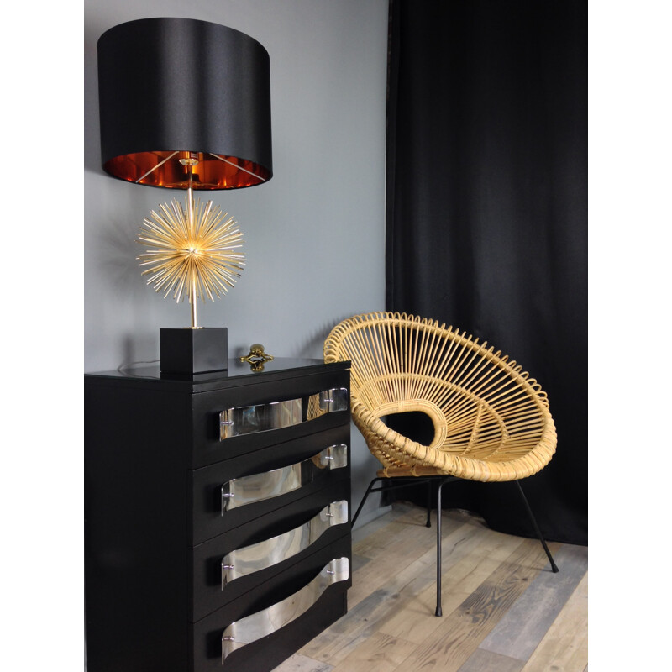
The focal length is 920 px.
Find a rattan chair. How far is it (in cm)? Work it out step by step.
Location: (453, 401)
Edges: (337, 325), (556, 567)
Size in pixels = sqrt((556 - 337)**2 + (567 - 325)**2) = 326 px
Actual size ~ 107.8 cm
Distance = focal length * actual size / size in pixels = 920 * 107.8 / 326 = 304.2 cm
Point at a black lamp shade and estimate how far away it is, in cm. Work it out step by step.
Location: (184, 104)
Edges: (98, 45), (271, 165)
Size in pixels = sqrt((271 - 98)**2 + (165 - 45)**2) = 211 px
Actual size ~ 47.5 cm
Distance = focal length * actual size / size in pixels = 920 * 47.5 / 211 = 207.1 cm
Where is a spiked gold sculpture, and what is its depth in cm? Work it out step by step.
Location: (191, 251)
Edges: (166, 204), (217, 296)
Size in pixels = sqrt((217 - 166)**2 + (296 - 204)**2) = 105 px
Actual size ~ 25.6 cm
Distance = focal length * actual size / size in pixels = 920 * 25.6 / 105 = 224.3 cm
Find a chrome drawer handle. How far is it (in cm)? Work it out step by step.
Location: (280, 412)
Edges: (219, 427), (349, 396)
Size in pixels = sqrt((349 - 219)**2 + (427 - 396)**2) = 134 px
Actual size ~ 32.2 cm
Distance = focal length * actual size / size in pixels = 920 * 32.2 / 134 = 221.1 cm
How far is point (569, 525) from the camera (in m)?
3.100
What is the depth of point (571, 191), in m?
3.115
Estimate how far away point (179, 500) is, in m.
2.046
